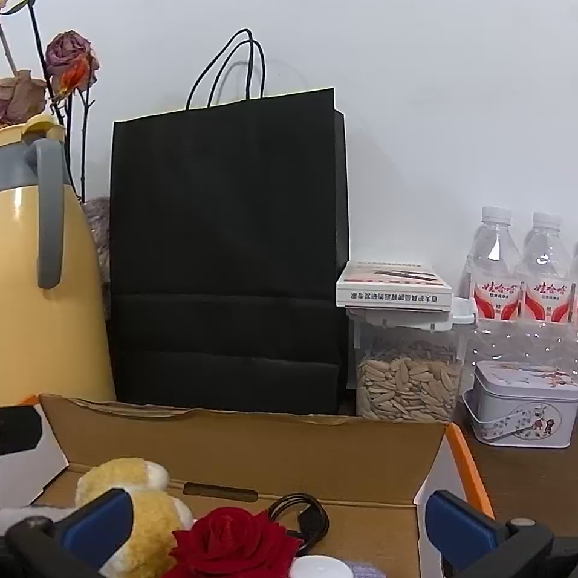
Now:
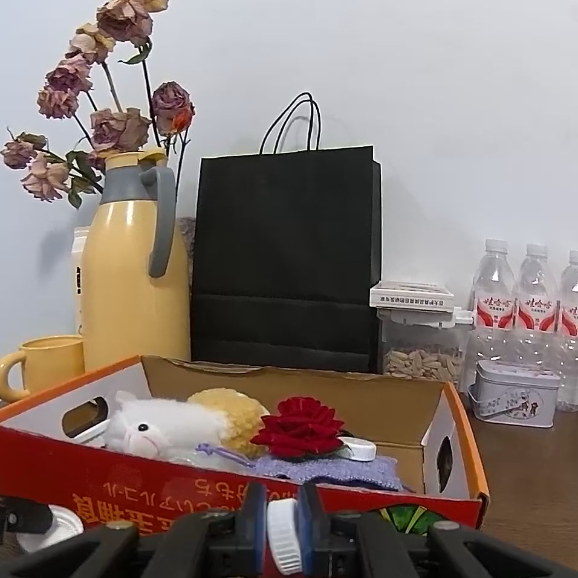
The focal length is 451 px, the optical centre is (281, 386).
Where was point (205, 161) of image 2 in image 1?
[118, 125]
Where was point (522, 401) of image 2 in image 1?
[536, 419]
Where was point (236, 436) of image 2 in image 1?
[138, 565]
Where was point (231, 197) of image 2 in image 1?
[152, 168]
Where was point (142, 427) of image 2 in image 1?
hidden
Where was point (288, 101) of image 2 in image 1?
[223, 43]
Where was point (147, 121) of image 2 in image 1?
[42, 84]
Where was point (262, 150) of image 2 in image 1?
[190, 105]
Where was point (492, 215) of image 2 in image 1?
[488, 176]
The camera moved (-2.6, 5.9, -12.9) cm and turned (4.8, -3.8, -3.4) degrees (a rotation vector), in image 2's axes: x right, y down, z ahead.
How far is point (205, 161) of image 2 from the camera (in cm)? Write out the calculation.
Same point in image 1: (118, 125)
Lens distortion: too large to triangulate
Estimated depth ~ 57.8 cm
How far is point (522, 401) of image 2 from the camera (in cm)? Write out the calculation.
Same point in image 1: (536, 419)
Lens distortion: too large to triangulate
Estimated depth ~ 48.8 cm
